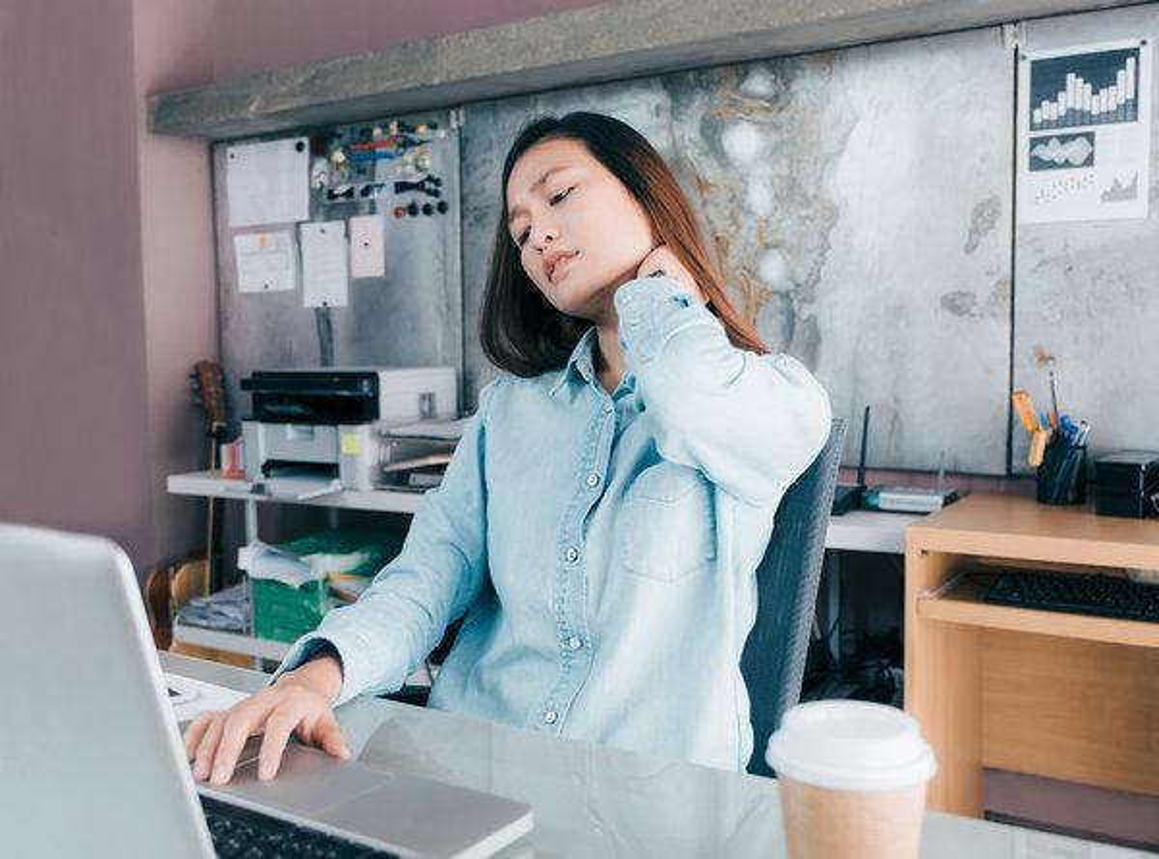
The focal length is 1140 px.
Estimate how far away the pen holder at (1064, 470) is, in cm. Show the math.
Opposite edges: (1059, 443), (1059, 505)
True size: about 11.8 cm
Size in the image = 505 - 443 = 62 px
Distance from the camera = focal length * true size / size in the image = 1140 * 11.8 / 62 = 217.0 cm
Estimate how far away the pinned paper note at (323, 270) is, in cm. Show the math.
Opposite edges: (322, 221), (327, 307)
True size: about 24.6 cm
Size in the image = sqrt((327 - 322)^2 + (307 - 221)^2) = 86 px
Distance from the camera = focal length * true size / size in the image = 1140 * 24.6 / 86 = 326.1 cm
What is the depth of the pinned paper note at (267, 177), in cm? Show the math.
Opposite edges: (267, 140), (267, 226)
True size: about 25.1 cm
Size in the image = 226 - 140 = 86 px
Distance from the camera = focal length * true size / size in the image = 1140 * 25.1 / 86 = 332.7 cm
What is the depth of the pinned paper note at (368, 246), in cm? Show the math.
Opposite edges: (366, 215), (368, 278)
True size: about 17.8 cm
Size in the image = sqrt((368 - 366)^2 + (278 - 215)^2) = 63 px
Distance from the camera = focal length * true size / size in the image = 1140 * 17.8 / 63 = 322.1 cm
